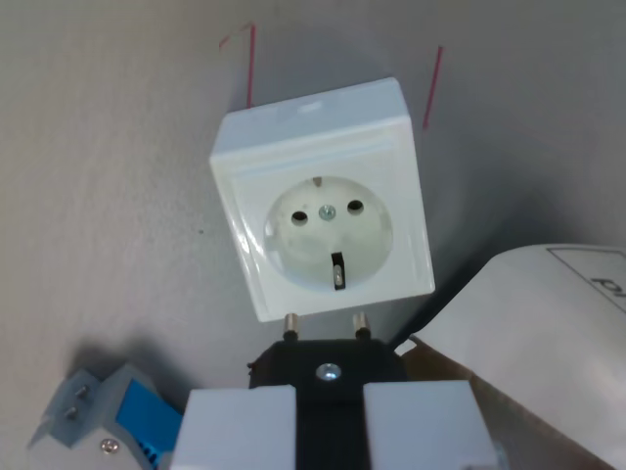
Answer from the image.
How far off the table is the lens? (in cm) 21.7 centimetres
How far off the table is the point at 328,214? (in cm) 3.5 centimetres
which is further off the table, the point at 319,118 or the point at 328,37 the point at 319,118
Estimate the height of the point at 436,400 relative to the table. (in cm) 13.5 centimetres
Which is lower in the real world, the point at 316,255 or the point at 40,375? the point at 40,375
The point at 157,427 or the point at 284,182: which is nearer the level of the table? the point at 157,427
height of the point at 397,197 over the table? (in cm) 5.2 centimetres
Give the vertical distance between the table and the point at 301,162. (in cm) 5.2 centimetres
